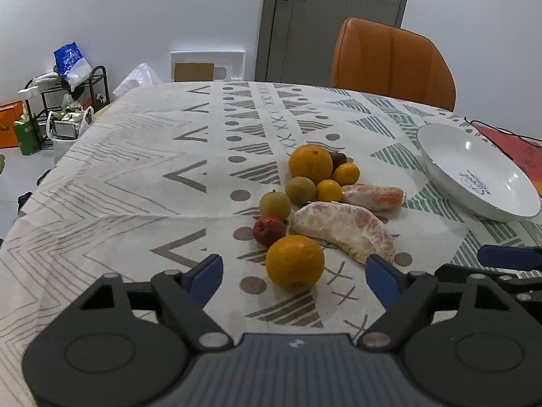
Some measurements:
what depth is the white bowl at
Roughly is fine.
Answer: 362 millimeters
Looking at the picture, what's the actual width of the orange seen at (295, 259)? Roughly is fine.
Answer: 39 millimeters
